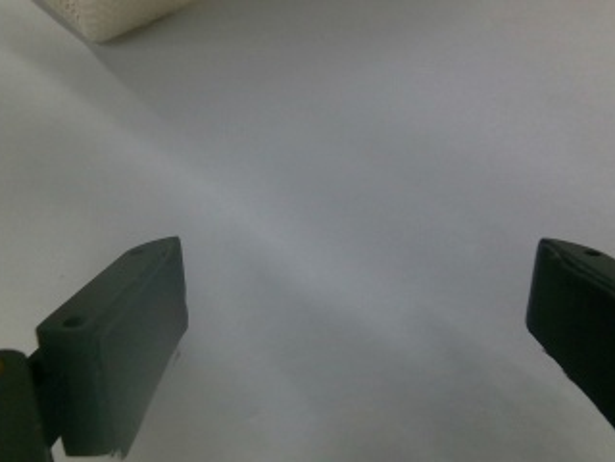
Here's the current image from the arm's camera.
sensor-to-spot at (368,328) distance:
12.5 centimetres.
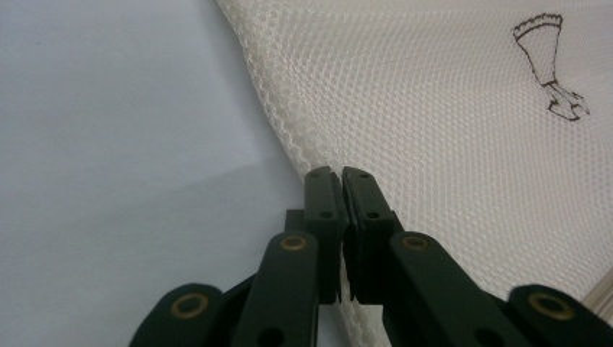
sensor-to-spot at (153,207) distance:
10.3 centimetres.
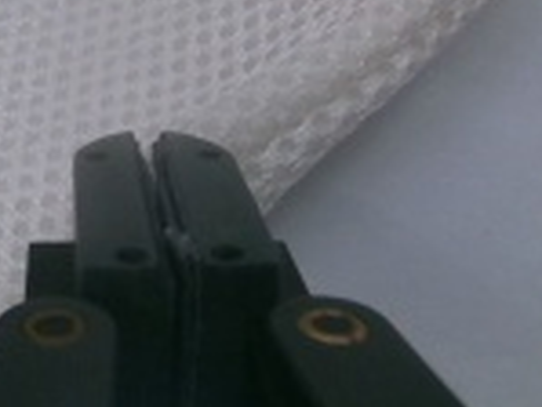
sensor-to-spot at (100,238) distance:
8.1 centimetres.
